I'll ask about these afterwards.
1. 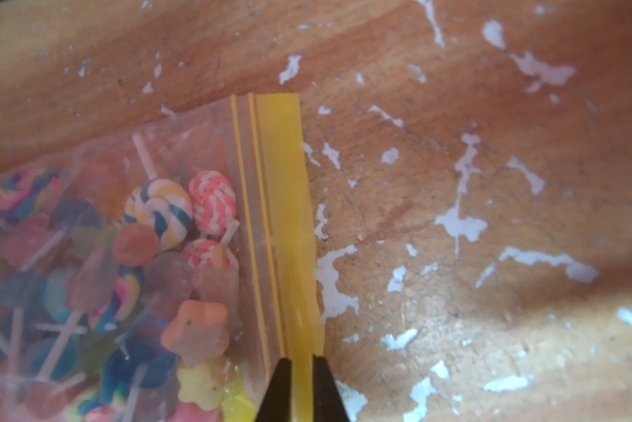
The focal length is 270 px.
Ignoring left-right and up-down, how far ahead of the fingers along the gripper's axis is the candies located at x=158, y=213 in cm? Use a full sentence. Depth-wise, along the approach, the candies located at x=158, y=213 lie in front of the fingers by 3.1 cm.
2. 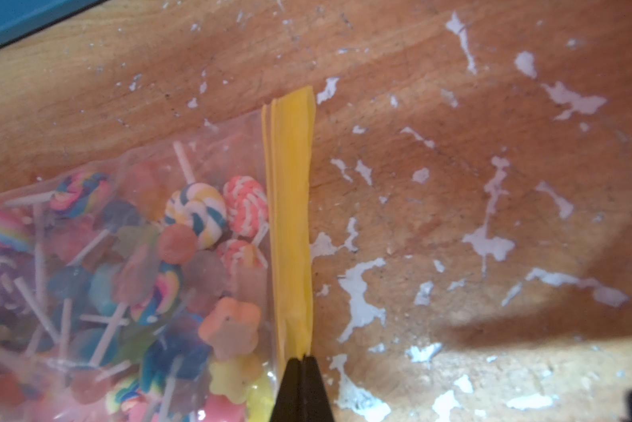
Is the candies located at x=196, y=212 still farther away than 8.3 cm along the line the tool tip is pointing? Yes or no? no
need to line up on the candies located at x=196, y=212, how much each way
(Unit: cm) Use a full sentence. Getting the TCP in line with the candies located at x=196, y=212 takes 4.3 cm left and 3.9 cm up.
